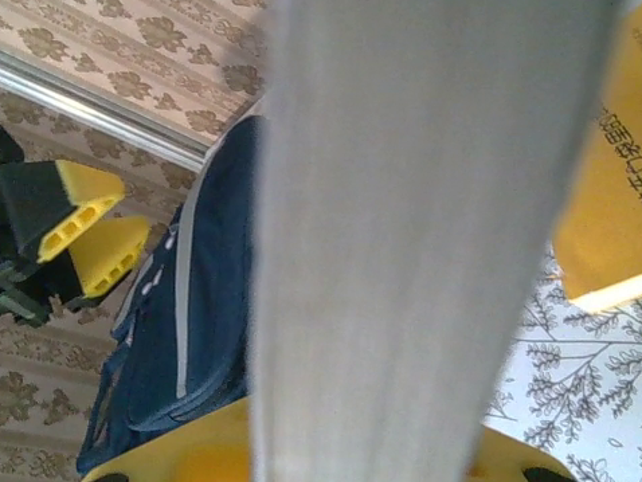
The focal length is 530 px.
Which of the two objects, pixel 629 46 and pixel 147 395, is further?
pixel 147 395

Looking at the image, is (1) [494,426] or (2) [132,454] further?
(1) [494,426]

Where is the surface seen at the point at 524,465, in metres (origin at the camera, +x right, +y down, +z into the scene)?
(0.025, 0.027, 0.065)

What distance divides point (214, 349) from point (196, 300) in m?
0.042

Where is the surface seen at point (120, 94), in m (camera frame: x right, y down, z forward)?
(-0.335, -0.244, 0.857)

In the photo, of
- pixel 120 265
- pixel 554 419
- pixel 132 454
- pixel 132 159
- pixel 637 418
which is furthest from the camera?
pixel 132 159

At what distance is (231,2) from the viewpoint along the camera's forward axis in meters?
0.663

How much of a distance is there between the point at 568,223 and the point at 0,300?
31.2 cm

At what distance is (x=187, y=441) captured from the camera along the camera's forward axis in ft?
0.237

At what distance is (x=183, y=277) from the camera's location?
0.363m

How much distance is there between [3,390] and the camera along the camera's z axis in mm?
698

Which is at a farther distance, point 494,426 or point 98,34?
point 98,34

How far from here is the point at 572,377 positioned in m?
0.249

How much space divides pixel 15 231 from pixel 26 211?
1.2cm

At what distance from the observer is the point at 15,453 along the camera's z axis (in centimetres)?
68.8

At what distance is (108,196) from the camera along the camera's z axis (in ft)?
1.010

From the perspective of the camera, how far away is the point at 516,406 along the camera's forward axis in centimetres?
26.8

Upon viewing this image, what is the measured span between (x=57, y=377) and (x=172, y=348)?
0.488 m

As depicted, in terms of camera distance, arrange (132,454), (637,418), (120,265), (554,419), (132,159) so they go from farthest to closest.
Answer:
(132,159) > (120,265) > (554,419) > (637,418) > (132,454)

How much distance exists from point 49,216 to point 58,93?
643 millimetres

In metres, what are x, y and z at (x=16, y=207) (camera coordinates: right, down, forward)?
(-0.168, -0.018, 0.286)

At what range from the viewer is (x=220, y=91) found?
2.708 ft

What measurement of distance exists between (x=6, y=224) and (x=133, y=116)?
2.131 feet
